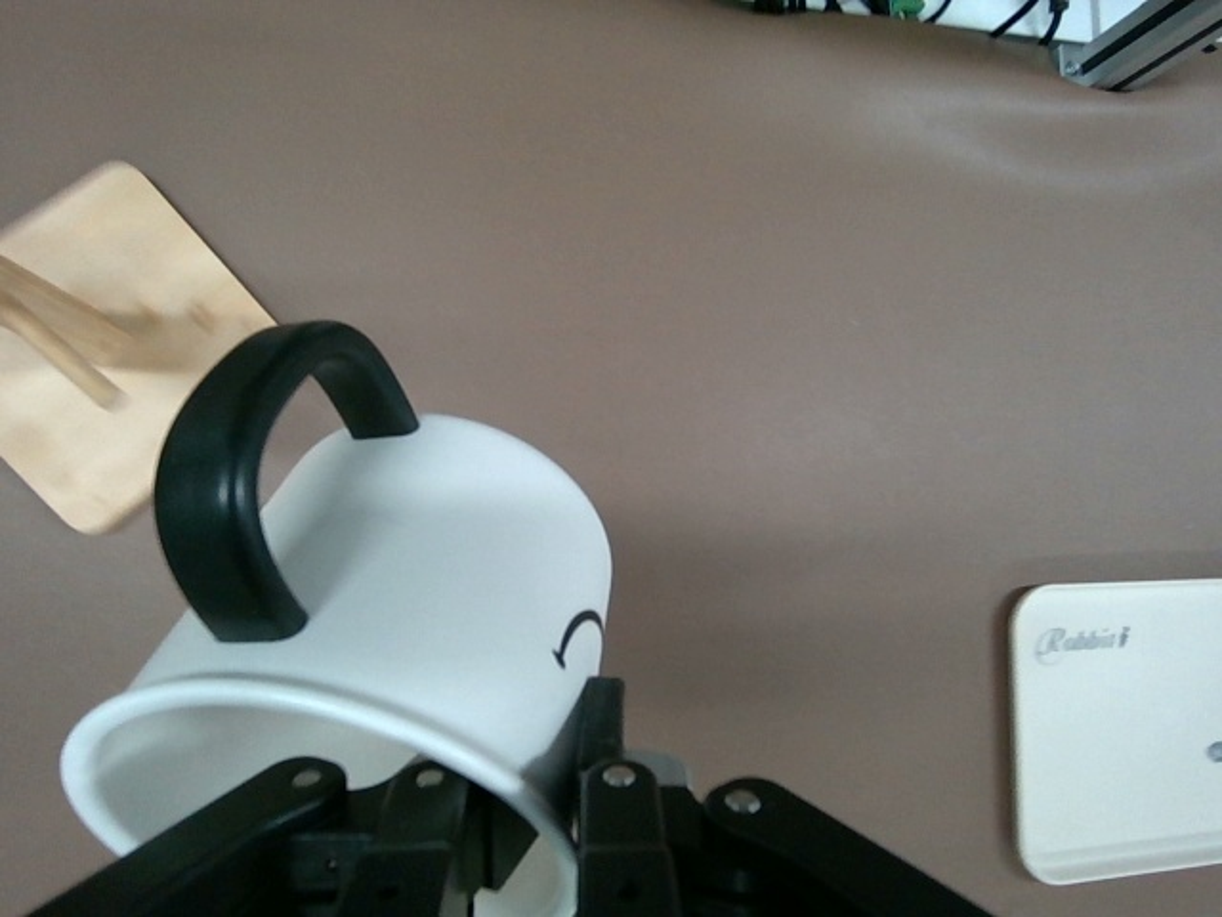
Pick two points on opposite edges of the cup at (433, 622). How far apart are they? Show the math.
Physical size ≈ 8.1 cm
Edges: (179, 579), (600, 651)
Size in the image = √((600 − 179)² + (651 − 579)²) = 427 px
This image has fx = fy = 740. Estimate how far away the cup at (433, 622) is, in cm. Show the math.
Depth = focal length × physical size ÷ size in the image = 740 × 8.1 ÷ 427 = 14.0 cm
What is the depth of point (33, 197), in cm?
42.7
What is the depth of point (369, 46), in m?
0.476
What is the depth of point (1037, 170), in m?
0.588
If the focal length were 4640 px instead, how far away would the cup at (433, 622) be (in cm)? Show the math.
Depth = focal length × physical size ÷ size in the image = 4640 × 8.1 ÷ 427 = 88.0 cm
